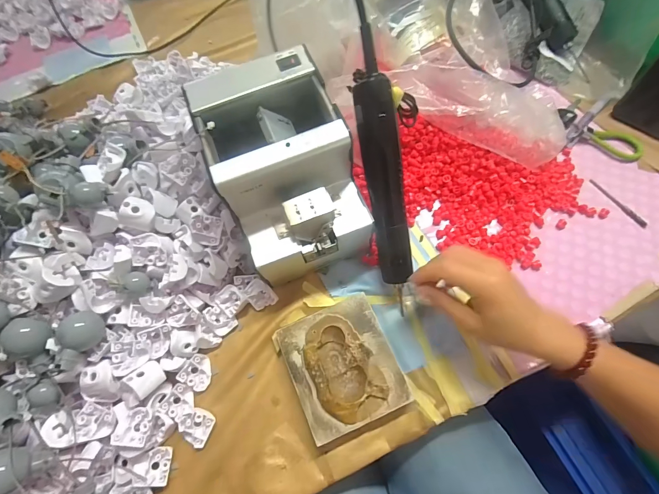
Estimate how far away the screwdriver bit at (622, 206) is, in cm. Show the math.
Edges: (589, 179), (646, 226)
Actual size ≈ 8.9 cm
Apparent size = √((646 - 589)² + (226 - 179)²) = 74 px
Focal length ≈ 340 px
Distance = focal length × actual size / apparent size = 340 × 8.9 / 74 = 40.9 cm
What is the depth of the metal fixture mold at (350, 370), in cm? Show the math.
Edges: (307, 315), (360, 428)
Actual size ≈ 12.7 cm
Apparent size = √((360 - 307)² + (428 - 315)²) = 125 px
Distance = focal length × actual size / apparent size = 340 × 12.7 / 125 = 34.5 cm
